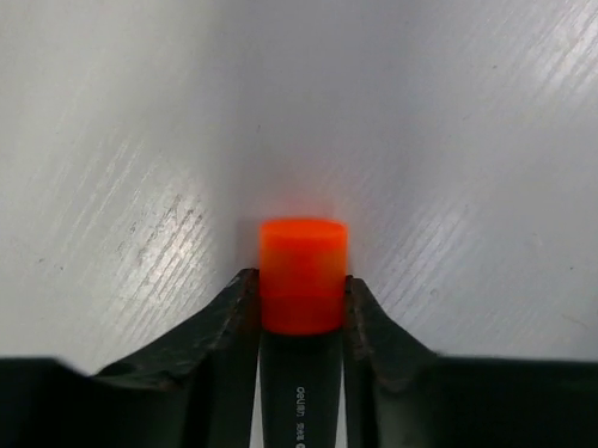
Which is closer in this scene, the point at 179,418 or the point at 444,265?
the point at 179,418

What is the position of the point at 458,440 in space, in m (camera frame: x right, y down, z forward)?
(0.011, 0.016, 0.033)

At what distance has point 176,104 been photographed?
134 millimetres

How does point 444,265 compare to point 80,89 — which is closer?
point 80,89

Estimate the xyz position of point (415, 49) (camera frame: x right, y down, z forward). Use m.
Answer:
(0.033, -0.049, 0.132)

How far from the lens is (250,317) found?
0.12m

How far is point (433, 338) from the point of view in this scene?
0.530ft

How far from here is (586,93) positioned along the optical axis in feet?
0.45

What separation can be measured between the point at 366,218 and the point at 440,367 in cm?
11.2

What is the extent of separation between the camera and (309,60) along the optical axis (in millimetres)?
132

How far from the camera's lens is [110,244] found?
0.14 meters

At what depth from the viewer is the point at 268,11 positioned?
12.7 cm

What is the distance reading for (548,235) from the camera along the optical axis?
0.15m

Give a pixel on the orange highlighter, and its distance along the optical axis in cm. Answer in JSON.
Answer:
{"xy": [304, 258], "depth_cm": 13.0}

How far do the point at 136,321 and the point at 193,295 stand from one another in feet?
0.07

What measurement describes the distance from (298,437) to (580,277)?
0.360ft

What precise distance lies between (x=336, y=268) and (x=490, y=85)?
70mm

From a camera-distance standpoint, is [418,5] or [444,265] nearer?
[418,5]
